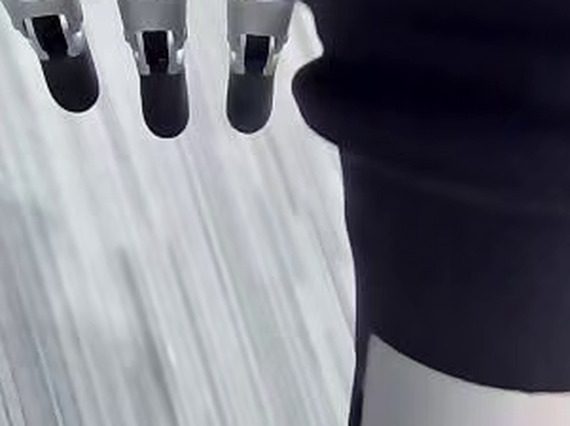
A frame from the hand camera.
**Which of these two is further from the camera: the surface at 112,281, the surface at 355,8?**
The surface at 112,281.

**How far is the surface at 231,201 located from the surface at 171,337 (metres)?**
0.215 m.

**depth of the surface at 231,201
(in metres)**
0.831 m.

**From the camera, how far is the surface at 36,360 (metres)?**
0.620 m.

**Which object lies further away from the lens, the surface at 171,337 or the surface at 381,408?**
The surface at 171,337.

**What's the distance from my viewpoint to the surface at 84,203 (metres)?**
0.690 m.

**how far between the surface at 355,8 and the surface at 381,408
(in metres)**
0.051 m.

